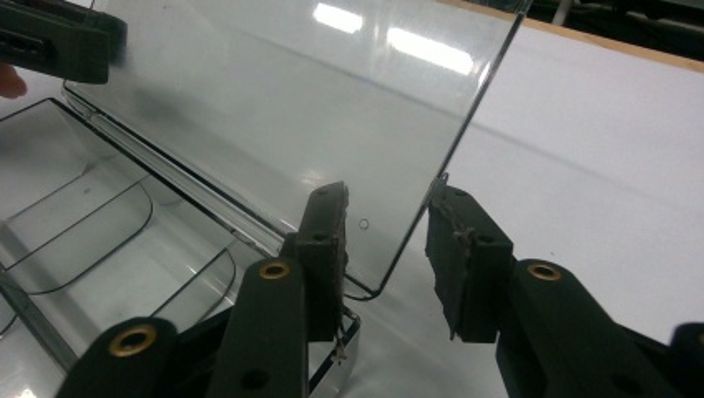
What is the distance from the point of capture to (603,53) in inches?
10.73

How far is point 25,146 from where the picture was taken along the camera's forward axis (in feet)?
0.57

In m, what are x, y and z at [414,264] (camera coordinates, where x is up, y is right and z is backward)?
(-0.029, 0.028, -0.161)

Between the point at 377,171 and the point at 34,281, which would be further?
the point at 34,281

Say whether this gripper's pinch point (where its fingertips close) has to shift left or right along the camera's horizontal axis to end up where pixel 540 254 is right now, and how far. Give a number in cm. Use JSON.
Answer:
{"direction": "right", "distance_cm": 7.7}

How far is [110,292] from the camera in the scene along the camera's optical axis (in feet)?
0.50

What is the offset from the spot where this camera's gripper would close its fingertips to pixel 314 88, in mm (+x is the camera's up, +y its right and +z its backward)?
(45, -22, -15)

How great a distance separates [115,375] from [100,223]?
139 mm

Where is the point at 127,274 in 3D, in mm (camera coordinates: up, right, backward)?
(-34, -99, -158)

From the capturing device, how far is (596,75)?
0.26 m

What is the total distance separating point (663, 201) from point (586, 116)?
0.07 m

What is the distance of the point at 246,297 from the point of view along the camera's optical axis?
64mm

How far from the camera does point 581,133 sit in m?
0.21

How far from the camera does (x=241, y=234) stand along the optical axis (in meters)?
0.12

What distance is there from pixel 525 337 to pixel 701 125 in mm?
251

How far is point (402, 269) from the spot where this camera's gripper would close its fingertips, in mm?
55

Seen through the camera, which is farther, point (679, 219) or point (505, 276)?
point (679, 219)

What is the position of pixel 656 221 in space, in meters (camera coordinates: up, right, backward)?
(-0.011, 0.148, -0.174)

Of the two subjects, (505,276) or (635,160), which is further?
(635,160)

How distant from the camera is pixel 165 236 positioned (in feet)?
0.56

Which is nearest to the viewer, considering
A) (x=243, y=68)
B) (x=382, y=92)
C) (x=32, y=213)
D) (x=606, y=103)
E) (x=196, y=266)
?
(x=382, y=92)

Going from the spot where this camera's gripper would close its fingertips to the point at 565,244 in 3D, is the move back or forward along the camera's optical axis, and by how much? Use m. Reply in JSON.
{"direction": "forward", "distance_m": 0.054}

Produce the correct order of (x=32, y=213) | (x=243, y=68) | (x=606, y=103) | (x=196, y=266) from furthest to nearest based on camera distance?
(x=606, y=103), (x=32, y=213), (x=196, y=266), (x=243, y=68)

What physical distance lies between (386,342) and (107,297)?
0.387 feet

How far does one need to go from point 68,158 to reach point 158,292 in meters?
0.10

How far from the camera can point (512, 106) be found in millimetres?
233

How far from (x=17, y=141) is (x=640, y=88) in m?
0.36
